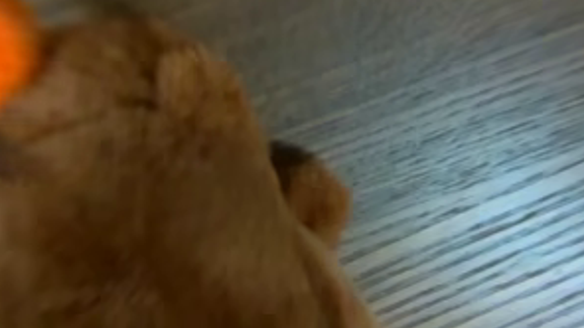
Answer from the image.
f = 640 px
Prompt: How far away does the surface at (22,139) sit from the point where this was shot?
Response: 9.6 cm

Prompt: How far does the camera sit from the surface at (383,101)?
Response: 16.4 cm

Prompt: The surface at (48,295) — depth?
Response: 8.8 cm

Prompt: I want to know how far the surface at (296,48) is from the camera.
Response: 15.5 cm

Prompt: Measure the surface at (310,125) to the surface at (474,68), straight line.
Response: 4.4 cm

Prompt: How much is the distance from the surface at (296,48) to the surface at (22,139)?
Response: 7.6 cm

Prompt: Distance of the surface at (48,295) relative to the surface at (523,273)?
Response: 14.2 cm

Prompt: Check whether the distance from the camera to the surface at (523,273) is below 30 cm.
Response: yes

